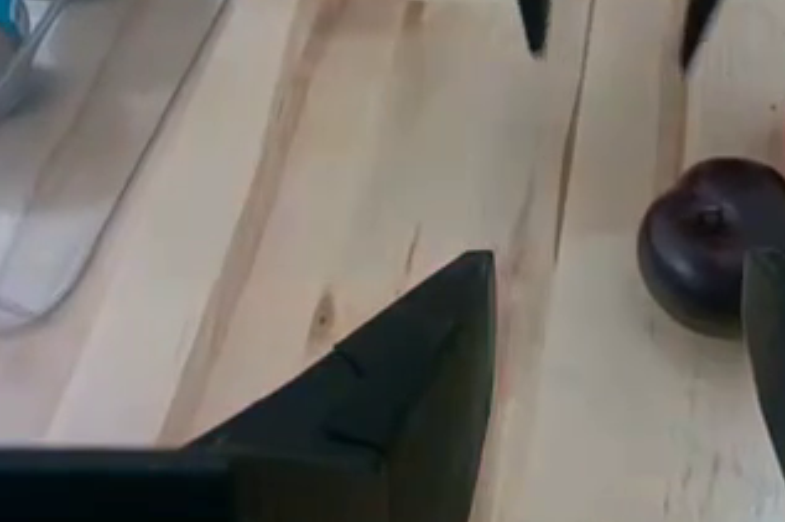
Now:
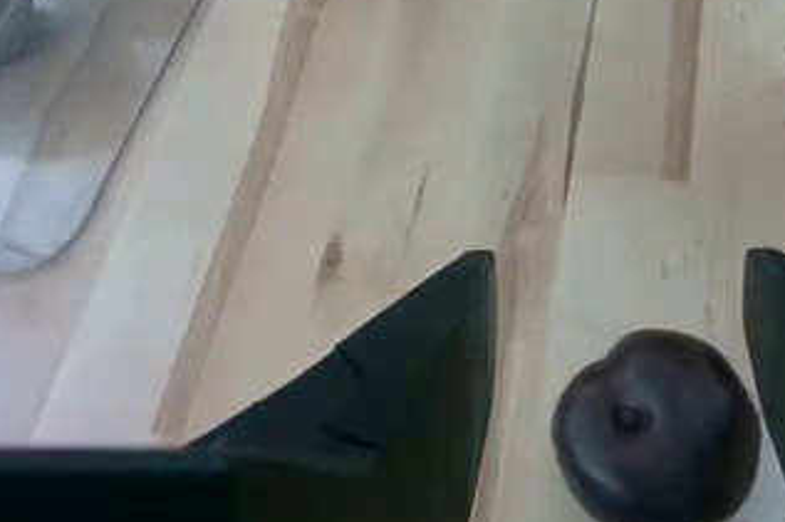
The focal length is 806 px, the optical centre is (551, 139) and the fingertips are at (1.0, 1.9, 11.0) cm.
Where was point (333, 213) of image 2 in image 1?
[325, 270]
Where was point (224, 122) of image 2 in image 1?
[218, 178]
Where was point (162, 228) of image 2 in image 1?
[154, 286]
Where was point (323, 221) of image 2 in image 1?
[315, 277]
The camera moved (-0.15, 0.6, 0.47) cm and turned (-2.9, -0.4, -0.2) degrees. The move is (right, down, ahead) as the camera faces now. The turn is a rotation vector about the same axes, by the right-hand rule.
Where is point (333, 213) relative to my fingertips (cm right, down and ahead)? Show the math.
In image 1: (325, 270)
Lens distortion: small
Without the rotation = (325, 270) rotated by (2.9, 0.4, 0.2) degrees = (332, 227)
Disparity in y = 227 - 213 = 14 px
Pixels from centre = 227 - 139 = 88 px
Depth = (focal length × move down - pixels from centre × move ahead) / disparity = (806 × 0.6 - 88 × 0.47) / 14 = (483.6 - 41.36) / 14 = 442.24 / 14 = 31.6 cm
Right of the camera = (x - centre x) × depth / focal length = (333 - 551) × 31.6 / 806 = -8.5 cm
Down from the camera = (y - centre y) × depth / focal length = (213 - 139) × 31.6 / 806 = 2.9 cm
From the fingertips = (right, down, depth) - fingertips = (-8.5, 2.9, 31.6) - (1.0, 1.9, 11.0) = (-9.5, 1.0, 20.6) cm
Between the fingers? no
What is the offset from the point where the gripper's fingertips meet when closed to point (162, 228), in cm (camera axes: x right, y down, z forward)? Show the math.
In image 1: (154, 286)
Lens distortion: small
Without the rotation = (154, 286) rotated by (2.9, 0.4, 0.2) degrees = (164, 242)
Disparity in y = 242 - 228 = 14 px
Pixels from centre = 242 - 139 = 103 px
Depth = (focal length × move down - pixels from centre × move ahead) / disparity = (806 × 0.6 - 103 × 0.47) / 14 = (483.6 - 48.41) / 14 = 435.19 / 14 = 31.1 cm
Right of the camera ≈ -15.2 cm
Down from the camera ≈ 3.5 cm
From the fingertips = (right, down, depth) - fingertips = (-15.2, 3.5, 31.1) - (1.0, 1.9, 11.0) = (-16.2, 1.6, 20.1) cm
Between the fingers? no
